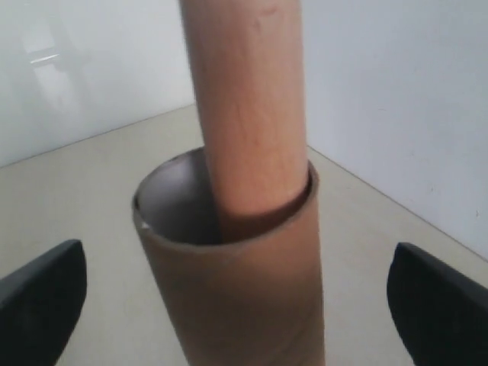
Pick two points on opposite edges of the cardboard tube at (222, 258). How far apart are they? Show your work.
Physical span ≈ 4.3 cm
Edge pixels: (149, 261), (319, 255)
Span in pixels = √((319 - 149)² + (261 - 255)²) = 170 px
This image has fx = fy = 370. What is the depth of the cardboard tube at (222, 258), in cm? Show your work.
Distance from the camera = focal length · physical span / span in pixels = 370 · 4.3 / 170 = 9.4 cm
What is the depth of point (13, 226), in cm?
54.9
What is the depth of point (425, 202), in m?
0.427
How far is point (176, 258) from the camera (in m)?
0.083
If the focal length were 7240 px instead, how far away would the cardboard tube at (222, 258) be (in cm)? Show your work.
Distance from the camera = focal length · physical span / span in pixels = 7240 · 4.3 / 170 = 183.1 cm
